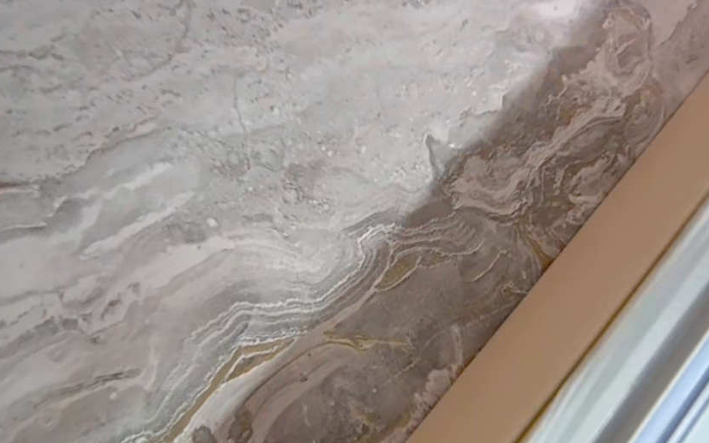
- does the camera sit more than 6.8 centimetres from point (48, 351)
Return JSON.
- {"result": true}
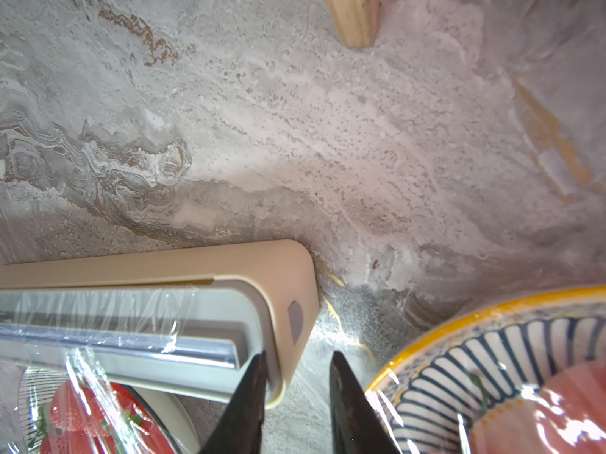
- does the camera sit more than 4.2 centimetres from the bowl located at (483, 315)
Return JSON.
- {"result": true}
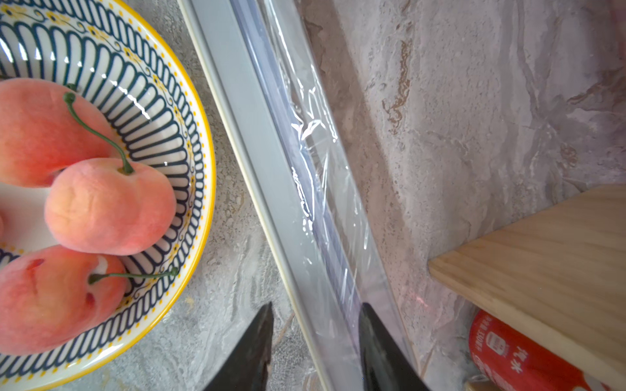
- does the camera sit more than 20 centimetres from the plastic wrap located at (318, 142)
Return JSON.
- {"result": false}
